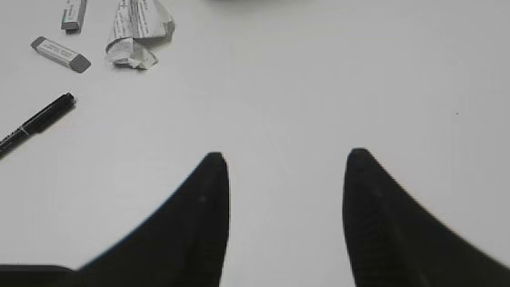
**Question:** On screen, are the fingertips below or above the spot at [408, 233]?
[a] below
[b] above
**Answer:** b

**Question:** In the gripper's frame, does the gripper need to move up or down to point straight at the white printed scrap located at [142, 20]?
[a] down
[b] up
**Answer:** a

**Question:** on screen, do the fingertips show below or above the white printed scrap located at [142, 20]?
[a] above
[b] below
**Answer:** b

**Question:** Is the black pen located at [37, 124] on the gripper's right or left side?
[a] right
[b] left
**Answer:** b

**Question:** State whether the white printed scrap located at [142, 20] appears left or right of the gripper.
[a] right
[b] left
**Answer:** b

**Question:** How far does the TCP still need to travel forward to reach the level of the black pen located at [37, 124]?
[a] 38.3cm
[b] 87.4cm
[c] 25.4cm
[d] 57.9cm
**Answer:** c

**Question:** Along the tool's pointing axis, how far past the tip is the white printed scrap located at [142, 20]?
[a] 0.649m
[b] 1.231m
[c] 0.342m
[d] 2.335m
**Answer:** c

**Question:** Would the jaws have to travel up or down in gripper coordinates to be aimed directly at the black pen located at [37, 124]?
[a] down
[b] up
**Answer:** a

